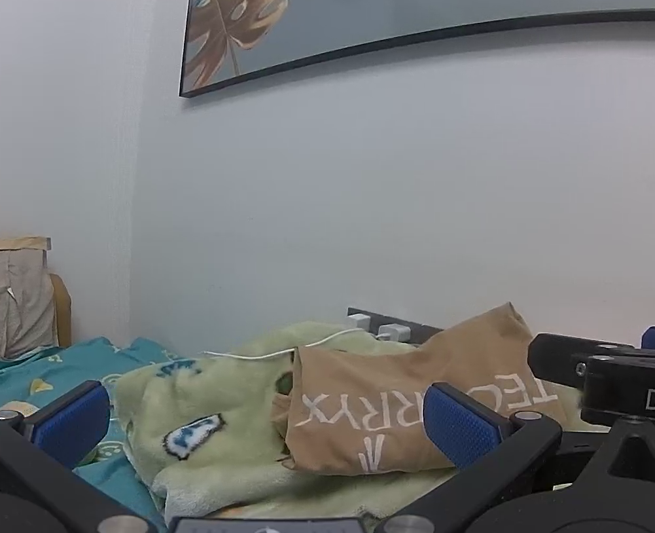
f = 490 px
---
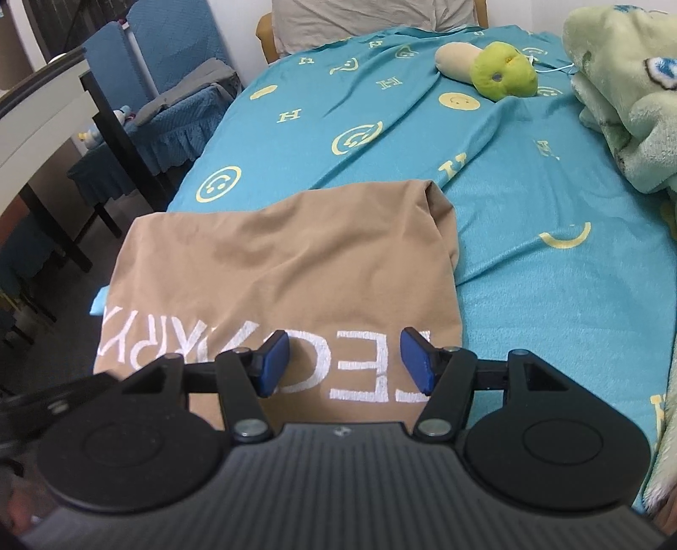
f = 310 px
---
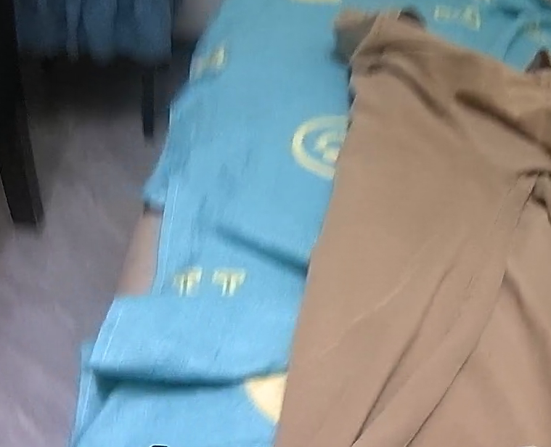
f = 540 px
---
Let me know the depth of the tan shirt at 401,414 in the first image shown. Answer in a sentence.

From the lens, the tan shirt at 401,414 in the first image shown is about 45.7 cm away.

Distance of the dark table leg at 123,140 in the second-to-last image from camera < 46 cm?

no

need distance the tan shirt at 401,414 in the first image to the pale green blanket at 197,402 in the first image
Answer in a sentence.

The real-world distance between the tan shirt at 401,414 in the first image and the pale green blanket at 197,402 in the first image is approximately 28.5 cm.

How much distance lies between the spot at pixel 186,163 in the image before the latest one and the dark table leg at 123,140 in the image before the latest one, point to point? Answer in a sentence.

The 3D distance between the spot at pixel 186,163 in the image before the latest one and the dark table leg at 123,140 in the image before the latest one comes to 38.3 cm.

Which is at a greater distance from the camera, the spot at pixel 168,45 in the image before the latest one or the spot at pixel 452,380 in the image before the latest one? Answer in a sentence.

For the spot at pixel 168,45 in the image before the latest one versus the spot at pixel 452,380 in the image before the latest one, the deeper object is the spot at pixel 168,45 in the image before the latest one.

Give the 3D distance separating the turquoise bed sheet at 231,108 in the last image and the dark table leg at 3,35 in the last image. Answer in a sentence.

distance from the turquoise bed sheet at 231,108 in the last image to the dark table leg at 3,35 in the last image is roughly 44.0 cm

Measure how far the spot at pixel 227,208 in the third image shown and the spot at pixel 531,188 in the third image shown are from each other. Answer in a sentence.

The straight-line distance between the spot at pixel 227,208 in the third image shown and the spot at pixel 531,188 in the third image shown is 21.7 cm.

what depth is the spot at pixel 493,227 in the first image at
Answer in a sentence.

The distance from the camera to the spot at pixel 493,227 in the first image comes out to 78.2 cm.

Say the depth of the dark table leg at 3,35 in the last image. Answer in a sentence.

The dark table leg at 3,35 in the last image has a depth from the camera of 65.6 cm.

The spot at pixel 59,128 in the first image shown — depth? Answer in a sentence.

Measured from the camera, the spot at pixel 59,128 in the first image shown is 135.0 cm away.

